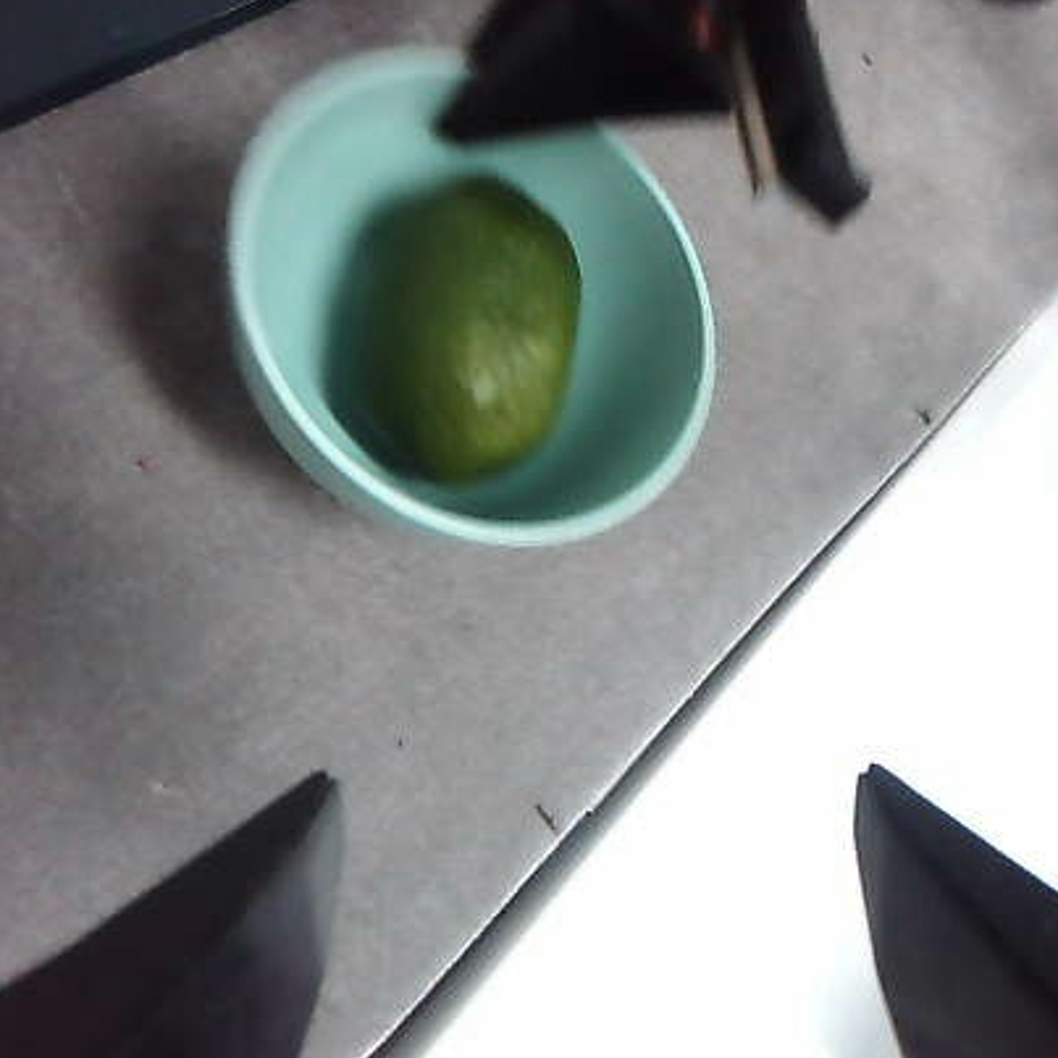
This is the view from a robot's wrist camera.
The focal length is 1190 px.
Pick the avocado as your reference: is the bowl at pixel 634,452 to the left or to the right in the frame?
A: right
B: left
A: right
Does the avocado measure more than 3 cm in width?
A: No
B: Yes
B: Yes
